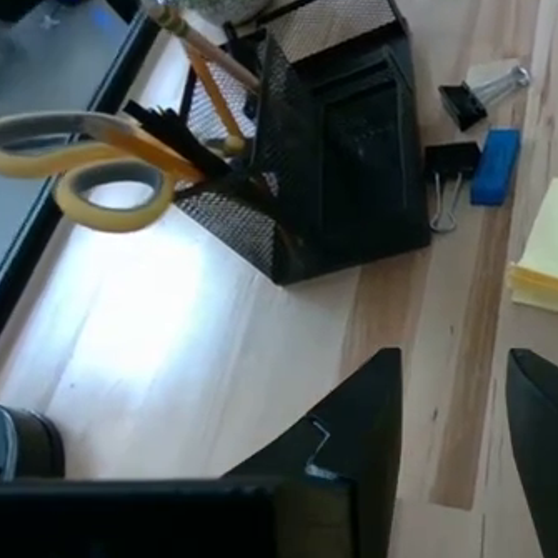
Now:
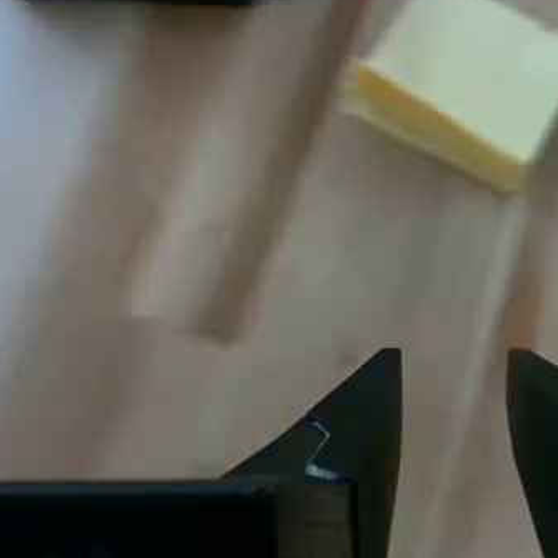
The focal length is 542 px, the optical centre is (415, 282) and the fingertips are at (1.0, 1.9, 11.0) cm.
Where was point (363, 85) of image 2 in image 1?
[517, 280]
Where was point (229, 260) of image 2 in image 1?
[449, 437]
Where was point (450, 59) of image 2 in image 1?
out of view
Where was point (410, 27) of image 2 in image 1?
[543, 225]
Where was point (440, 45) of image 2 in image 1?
out of view
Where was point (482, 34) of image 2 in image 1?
out of view
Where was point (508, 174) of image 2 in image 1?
out of view
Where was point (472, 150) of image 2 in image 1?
out of view
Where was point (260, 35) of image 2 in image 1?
[440, 264]
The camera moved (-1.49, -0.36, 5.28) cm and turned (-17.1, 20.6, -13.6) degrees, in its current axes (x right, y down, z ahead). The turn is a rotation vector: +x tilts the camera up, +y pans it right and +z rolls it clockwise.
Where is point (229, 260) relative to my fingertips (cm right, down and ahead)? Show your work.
Match in image 1: (449, 437)
Lens distortion: small
With the camera's turn undone = (449, 437) rotated by (17.1, -20.6, 13.6) degrees = (233, 254)
Shift in y = 254 - 260 = -6 px, too small to triangulate
Depth by eye ≈ 20.5 cm
Right of the camera = (x - centre x) * depth / focal length = (229 - 415) * 20.5 / 542 = -7.0 cm
Down from the camera = (y - centre y) * depth / focal length = (260 - 282) * 20.5 / 542 = -0.8 cm
Offset = (right, down, depth) - fingertips = (-7.0, -0.8, 20.5) - (1.0, 1.9, 11.0) = (-8.0, -2.7, 9.5) cm
Between the fingers? no
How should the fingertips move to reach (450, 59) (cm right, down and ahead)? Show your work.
Match in image 1: out of view, so can't triangulate
Depth by eye ≈ 21.9 cm
Right of the camera = (x - centre x) * depth / focal length = (450 - 415) * 21.9 / 542 = 1.4 cm
Down from the camera = (y - centre y) * depth / focal length = (59 - 282) * 21.9 / 542 = -9.0 cm
Offset = (right, down, depth) - fingertips = (1.4, -9.0, 21.9) - (1.0, 1.9, 11.0) = (0.4, -10.9, 10.9) cm
Between the fingers? no
